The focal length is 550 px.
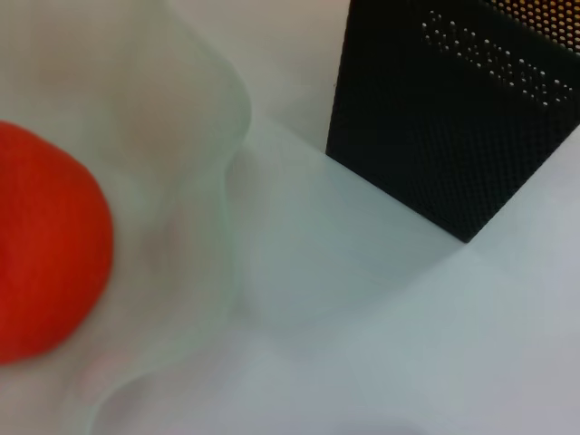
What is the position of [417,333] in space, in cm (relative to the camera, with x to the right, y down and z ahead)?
(5.2, 4.4, 21.5)

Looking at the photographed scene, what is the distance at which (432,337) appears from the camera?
0.703ft

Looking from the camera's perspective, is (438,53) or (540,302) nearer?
(438,53)

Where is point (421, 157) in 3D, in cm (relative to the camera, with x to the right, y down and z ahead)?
(4.9, -2.2, 19.8)

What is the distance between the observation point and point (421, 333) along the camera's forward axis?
0.21 meters

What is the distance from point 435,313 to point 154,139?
13.2 cm

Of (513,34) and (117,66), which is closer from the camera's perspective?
(513,34)

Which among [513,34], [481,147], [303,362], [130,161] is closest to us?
[513,34]

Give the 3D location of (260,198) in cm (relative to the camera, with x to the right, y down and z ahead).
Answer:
(-1.0, -0.9, 23.6)

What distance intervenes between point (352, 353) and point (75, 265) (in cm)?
10.6

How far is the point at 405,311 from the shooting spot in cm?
21.8

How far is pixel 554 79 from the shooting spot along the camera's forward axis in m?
0.14

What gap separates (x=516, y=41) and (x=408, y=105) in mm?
47

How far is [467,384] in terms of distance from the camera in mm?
208

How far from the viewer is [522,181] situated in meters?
0.17

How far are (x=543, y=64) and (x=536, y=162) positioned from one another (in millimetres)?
37

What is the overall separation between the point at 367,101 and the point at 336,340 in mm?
91

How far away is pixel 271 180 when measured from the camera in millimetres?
239

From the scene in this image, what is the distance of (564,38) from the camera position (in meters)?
0.13

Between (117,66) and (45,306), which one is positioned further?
(117,66)

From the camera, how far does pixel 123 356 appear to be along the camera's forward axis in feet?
0.64

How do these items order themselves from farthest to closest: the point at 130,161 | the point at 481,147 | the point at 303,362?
the point at 130,161 → the point at 303,362 → the point at 481,147

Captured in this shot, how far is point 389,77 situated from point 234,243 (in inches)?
3.66
